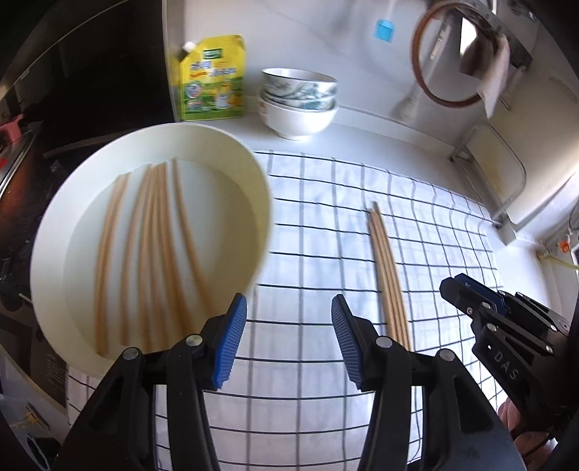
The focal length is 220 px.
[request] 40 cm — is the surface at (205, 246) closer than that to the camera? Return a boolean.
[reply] True
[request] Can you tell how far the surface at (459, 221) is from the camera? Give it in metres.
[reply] Maybe 0.331 m.
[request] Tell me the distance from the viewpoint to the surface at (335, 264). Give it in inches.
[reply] The depth is 10.0 in.
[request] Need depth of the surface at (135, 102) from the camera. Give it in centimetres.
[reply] Somewhere near 27.8 cm.
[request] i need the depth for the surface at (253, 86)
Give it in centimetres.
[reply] Its depth is about 34.9 cm.
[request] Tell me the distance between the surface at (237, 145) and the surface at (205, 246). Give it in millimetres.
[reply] Close to 114 mm.
